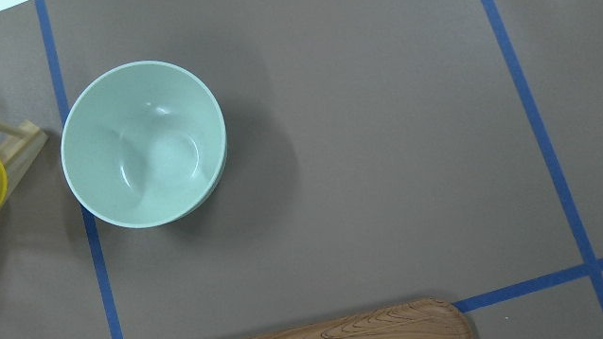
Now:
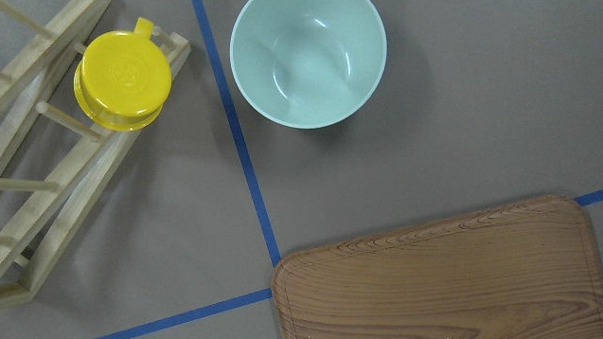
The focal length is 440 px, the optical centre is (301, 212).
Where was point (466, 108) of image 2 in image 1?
[334, 199]
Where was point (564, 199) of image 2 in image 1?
[441, 305]
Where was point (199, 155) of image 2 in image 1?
[49, 250]
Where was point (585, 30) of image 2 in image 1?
[463, 114]
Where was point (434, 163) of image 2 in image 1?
[299, 260]
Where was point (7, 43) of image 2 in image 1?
out of view
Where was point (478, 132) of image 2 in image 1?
[347, 226]
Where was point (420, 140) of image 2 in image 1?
[284, 235]
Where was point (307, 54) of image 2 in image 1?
[161, 142]
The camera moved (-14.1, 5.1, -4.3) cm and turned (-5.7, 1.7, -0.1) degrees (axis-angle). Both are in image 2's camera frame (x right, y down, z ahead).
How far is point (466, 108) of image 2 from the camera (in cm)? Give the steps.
Match in image 1: (334, 199)
Lens distortion: small
Corrected for the turn = (334, 199) rotated by (5.7, -1.7, 0.1) degrees = (321, 155)
Parallax in x = 321 - 466 = -145 px
Pixels from centre = 321 - 301 = 20 px
Depth = (focal length · move right - pixels from centre · move ahead) / parallax = (440 · (-14.1) - 20 · (-4.3)) / (-145) = (-6204 - (-86)) / (-145) = -6118 / (-145) = 42.2 cm
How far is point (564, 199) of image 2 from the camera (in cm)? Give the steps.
Match in image 1: (441, 305)
Lens distortion: small
Corrected for the turn = (441, 305) rotated by (5.7, -1.7, 0.1) degrees = (425, 260)
Parallax in x = 425 - 564 = -139 px
Pixels from centre = 425 - 301 = 124 px
Depth = (focal length · move right - pixels from centre · move ahead) / parallax = (440 · (-14.1) - 124 · (-4.3)) / (-139) = (-6204 - (-533.2)) / (-139) = -5670.8 / (-139) = 40.8 cm
